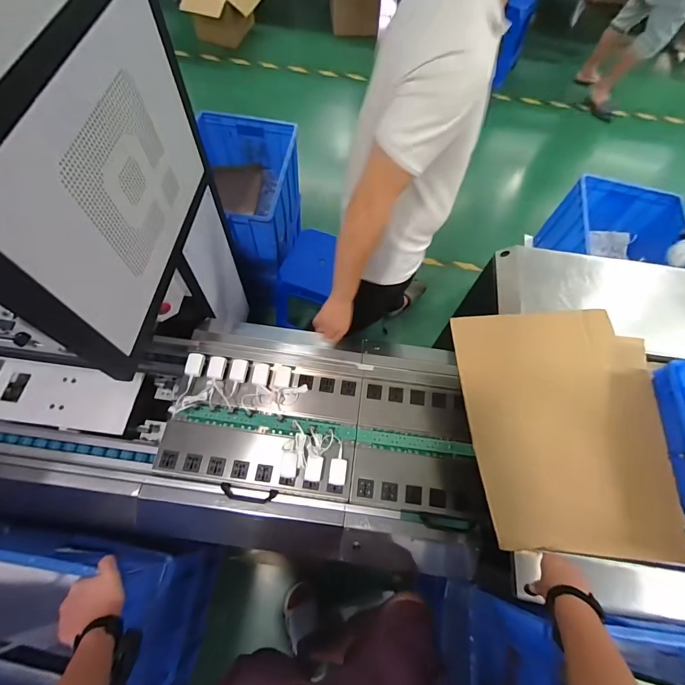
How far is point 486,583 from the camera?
848 mm

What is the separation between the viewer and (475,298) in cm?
117.4

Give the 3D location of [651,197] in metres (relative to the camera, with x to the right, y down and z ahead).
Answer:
(1.186, -0.558, 1.404)

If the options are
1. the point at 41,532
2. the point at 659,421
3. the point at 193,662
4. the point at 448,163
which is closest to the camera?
the point at 448,163

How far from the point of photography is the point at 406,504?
894 mm

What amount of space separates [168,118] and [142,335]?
1.546 feet

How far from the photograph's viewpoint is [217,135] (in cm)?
156.0

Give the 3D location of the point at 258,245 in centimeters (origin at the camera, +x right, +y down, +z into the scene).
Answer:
(-31.8, -37.0, 139.3)

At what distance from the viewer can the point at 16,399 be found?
102.0 cm

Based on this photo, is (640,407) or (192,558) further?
(192,558)

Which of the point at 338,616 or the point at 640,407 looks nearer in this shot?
the point at 640,407

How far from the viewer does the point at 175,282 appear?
958 millimetres

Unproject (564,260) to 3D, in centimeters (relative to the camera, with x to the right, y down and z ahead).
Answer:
(57.9, -21.2, 95.2)

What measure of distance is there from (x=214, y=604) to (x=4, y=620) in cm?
67.6

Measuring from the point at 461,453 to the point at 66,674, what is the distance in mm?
826

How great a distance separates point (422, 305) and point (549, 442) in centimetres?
108.0

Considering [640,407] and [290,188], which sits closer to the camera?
[640,407]

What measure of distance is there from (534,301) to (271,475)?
803 mm

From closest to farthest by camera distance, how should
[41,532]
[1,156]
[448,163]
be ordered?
[1,156], [448,163], [41,532]

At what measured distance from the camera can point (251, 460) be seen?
0.92 meters

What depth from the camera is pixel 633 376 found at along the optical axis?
0.87m

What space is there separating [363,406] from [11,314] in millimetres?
747

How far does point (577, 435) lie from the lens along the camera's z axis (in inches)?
31.52
